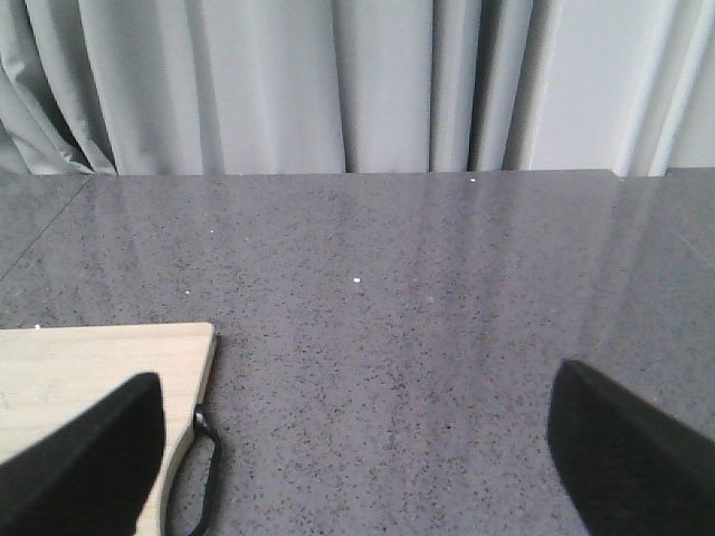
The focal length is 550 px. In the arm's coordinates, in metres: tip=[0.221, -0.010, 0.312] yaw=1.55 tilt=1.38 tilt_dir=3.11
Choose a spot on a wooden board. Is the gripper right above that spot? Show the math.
Wooden board: at (56, 369)
Going straight down, the gripper lands: below the picture
Error right in the picture ~ -0.203 m
Error up in the picture ~ 0.207 m
Picture right, in the arm's axes = (cos(yaw), sin(yaw)) = (cos(1.55), sin(1.55)) = (0.021, 1.000)
Picture up, in the arm's axes = (-sin(yaw), cos(yaw)) = (-1.000, 0.021)
Move = error right * picture right + error up * picture up = -0.203 * (0.021, 1.000) + 0.207 * (-1.000, 0.021) = (-0.211, -0.199) m
New position = tip + move = (0.221, -0.010) + (-0.211, -0.199) = (0.010, -0.209) m
Distance to move = sqrt((-0.211)**2 + (-0.199)**2) = 0.290 m
Lined up (within 0.02 m)? 0.290 >= 0.02, so no
